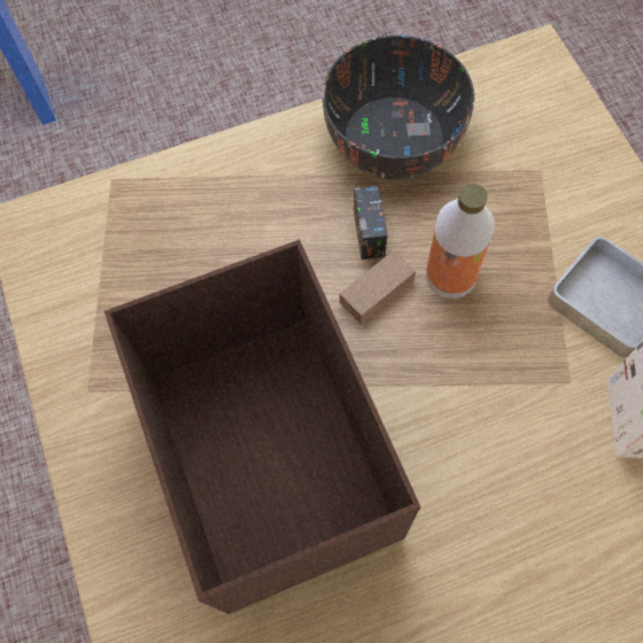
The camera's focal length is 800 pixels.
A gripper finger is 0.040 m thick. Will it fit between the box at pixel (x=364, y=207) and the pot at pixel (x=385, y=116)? no
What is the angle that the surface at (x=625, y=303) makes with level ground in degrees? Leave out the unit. 0
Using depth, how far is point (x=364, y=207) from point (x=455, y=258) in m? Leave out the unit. 0.149
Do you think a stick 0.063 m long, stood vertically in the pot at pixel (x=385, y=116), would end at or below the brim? yes
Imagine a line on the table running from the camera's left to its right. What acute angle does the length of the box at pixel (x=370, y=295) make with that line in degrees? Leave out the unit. 41
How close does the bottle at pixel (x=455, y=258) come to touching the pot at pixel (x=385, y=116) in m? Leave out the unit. 0.094
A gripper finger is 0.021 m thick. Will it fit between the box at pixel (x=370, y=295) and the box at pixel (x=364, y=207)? no
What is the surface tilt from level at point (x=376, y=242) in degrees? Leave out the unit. 89
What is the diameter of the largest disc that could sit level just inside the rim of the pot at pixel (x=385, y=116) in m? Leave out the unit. 0.189
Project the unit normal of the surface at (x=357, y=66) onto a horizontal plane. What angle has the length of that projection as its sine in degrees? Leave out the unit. 80
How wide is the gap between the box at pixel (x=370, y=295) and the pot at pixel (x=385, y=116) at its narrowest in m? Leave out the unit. 0.100
